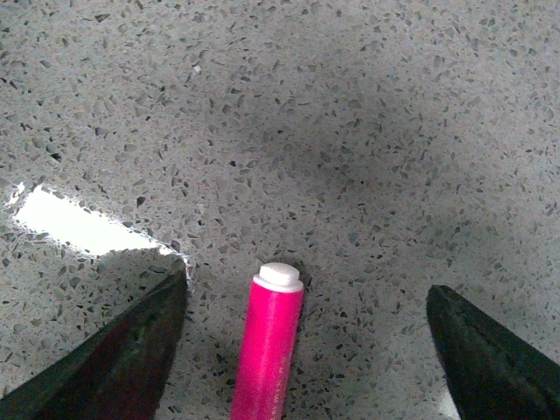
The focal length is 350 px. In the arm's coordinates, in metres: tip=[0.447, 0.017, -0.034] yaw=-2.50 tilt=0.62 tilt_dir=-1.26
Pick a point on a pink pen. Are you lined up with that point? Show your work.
Pink pen: pixel (269, 346)
Spot straight below the gripper: (307, 292)
Gap right in the picture ~ -0.012 m
Gap up in the picture ~ -0.014 m
Picture right, in the arm's axes = (cos(yaw), sin(yaw)) = (cos(-2.50), sin(-2.50)) = (-0.801, -0.598)
Picture up, in the arm's axes = (-sin(yaw), cos(yaw)) = (0.598, -0.801)
Move = gap right * picture right + gap up * picture up = -0.012 * (-0.801, -0.598) + (-0.014) * (0.598, -0.801) = (0.001, 0.018) m
Target = tip + move = (0.447, 0.017) + (0.001, 0.018) = (0.448, 0.035) m
Distance to move = sqrt(0.001**2 + 0.018**2) = 0.018 m
Lined up (within 0.02 m)? 0.018 < 0.02, so yes
